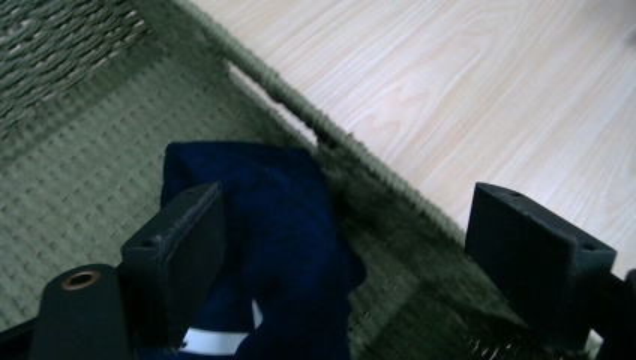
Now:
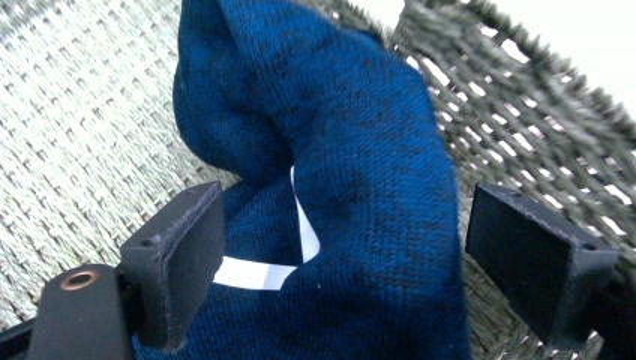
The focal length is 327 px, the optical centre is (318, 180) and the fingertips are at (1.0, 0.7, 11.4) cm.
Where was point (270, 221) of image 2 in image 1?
[230, 300]
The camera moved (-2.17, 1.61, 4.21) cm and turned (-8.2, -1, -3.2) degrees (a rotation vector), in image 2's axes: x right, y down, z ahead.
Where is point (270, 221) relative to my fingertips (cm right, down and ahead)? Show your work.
Same point in image 1: (230, 300)
Lens distortion: small
With the camera's turn undone = (230, 300) rotated by (8.2, 1, 3.2) degrees = (234, 244)
Shift in x = 234 - 270 = -36 px
Pixels from centre = 234 - 318 = -84 px
Depth = (focal length · move right - pixels from centre · move ahead) / shift = (327 · (-2.17) - (-84) · 4.21) / (-36) = (-709.59 - (-353.64)) / (-36) = -355.95 / (-36) = 9.9 cm
Right of the camera = (x - centre x) · depth / focal length = (270 - 318) · 9.9 / 327 = -1.5 cm
Down from the camera = (y - centre y) · depth / focal length = (221 - 180) · 9.9 / 327 = 1.2 cm
Offset = (right, down, depth) - fingertips = (-1.5, 1.2, 9.9) - (1.0, 0.7, 11.4) = (-2.5, 0.5, -1.5) cm
Would the fingertips close on that exact spot? maybe
